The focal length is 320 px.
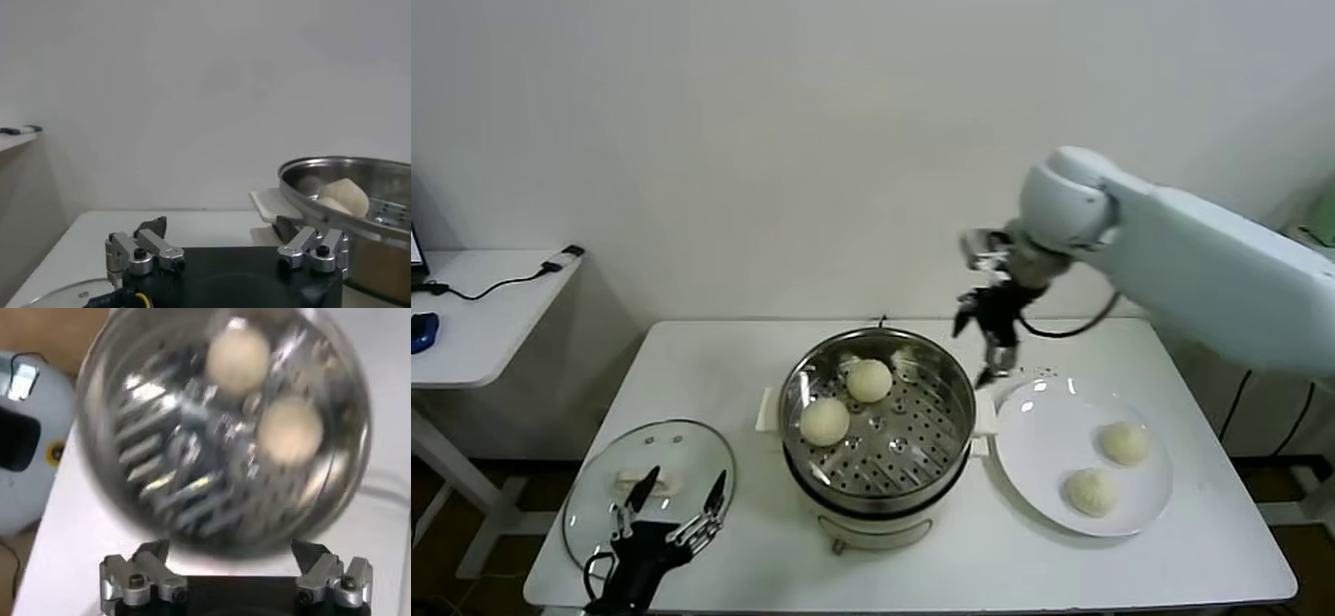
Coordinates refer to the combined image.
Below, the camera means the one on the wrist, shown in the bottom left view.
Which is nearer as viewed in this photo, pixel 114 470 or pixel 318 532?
pixel 318 532

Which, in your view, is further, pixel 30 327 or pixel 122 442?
pixel 30 327

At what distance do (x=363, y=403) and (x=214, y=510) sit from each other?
196 mm

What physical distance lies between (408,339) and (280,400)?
0.422 metres

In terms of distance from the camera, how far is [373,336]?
599mm

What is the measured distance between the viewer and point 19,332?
4.277ft

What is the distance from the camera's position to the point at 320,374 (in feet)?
1.259

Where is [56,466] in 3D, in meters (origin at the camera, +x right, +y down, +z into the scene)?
(-0.447, 0.014, 0.977)

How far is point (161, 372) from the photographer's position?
0.385 meters

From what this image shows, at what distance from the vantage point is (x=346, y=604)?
5.56 inches

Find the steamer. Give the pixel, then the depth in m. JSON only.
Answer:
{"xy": [154, 475], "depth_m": 0.362}

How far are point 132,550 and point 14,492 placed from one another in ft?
2.151

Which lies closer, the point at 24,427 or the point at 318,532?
the point at 318,532

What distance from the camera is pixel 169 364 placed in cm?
38.7

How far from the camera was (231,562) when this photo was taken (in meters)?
0.288

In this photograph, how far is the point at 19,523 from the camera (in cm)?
97.6

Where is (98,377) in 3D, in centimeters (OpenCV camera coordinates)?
(-10.9, -8.6, 33.4)

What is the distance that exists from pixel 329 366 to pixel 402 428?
309 mm
